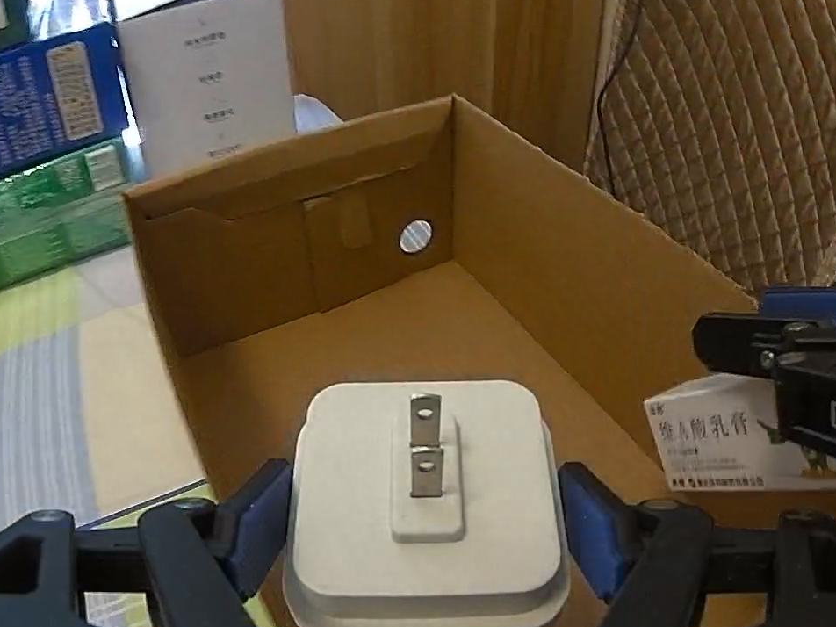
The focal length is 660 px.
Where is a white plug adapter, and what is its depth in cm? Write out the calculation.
Position in the image: (354, 458)
Opposite edges: (289, 517), (561, 510)
Size in pixels = √((561 − 289)² + (517 − 510)²) = 272 px
Real size ≈ 5.4 cm
Depth = focal length × real size / size in pixels = 660 × 5.4 / 272 = 13.1 cm
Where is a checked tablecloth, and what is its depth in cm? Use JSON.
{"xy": [3, 371], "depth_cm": 39.4}
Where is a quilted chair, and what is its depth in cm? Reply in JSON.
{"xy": [767, 107], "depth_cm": 63.1}
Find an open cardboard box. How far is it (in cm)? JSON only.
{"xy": [442, 335], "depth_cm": 41.9}
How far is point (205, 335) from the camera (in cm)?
39.7
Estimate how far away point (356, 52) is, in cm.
71.6
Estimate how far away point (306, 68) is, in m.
0.693
